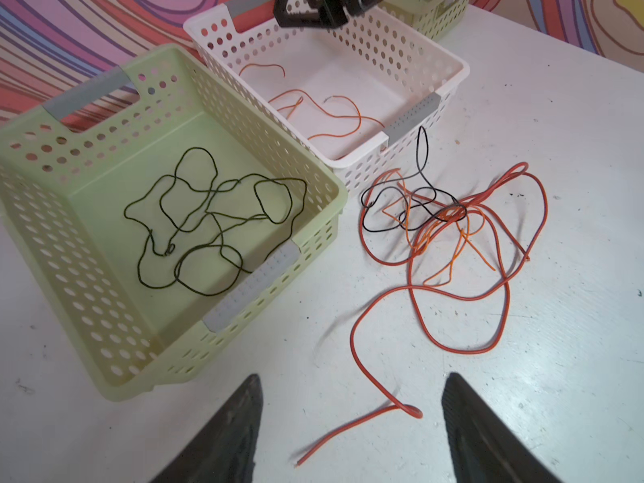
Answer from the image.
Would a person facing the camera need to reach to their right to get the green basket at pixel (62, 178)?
yes

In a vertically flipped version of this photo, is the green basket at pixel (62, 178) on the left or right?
left

